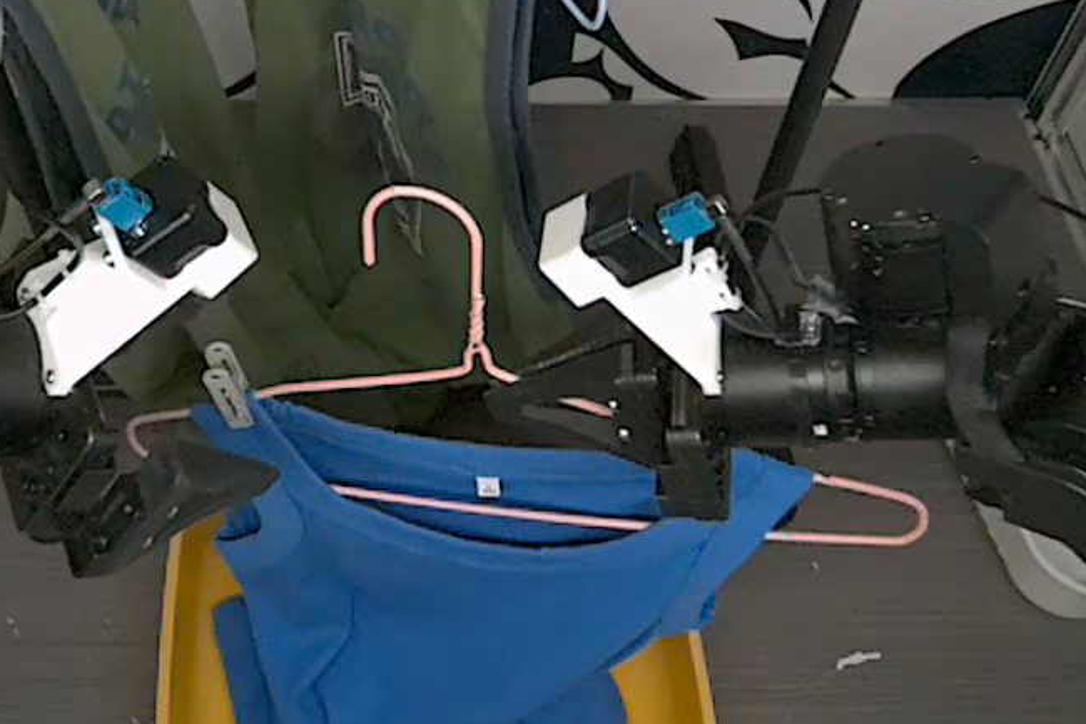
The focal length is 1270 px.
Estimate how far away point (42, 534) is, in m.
0.48
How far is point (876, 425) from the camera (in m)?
0.49
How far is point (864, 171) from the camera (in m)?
0.46
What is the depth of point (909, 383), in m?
0.48
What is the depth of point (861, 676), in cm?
89.0
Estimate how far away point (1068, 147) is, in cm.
127.3
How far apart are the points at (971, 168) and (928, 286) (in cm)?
4.4
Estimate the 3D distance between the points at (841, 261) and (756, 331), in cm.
9.0
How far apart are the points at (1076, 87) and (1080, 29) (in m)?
0.07
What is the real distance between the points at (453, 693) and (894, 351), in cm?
47.3
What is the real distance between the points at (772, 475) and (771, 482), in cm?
0.3
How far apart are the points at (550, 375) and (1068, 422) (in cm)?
20.2
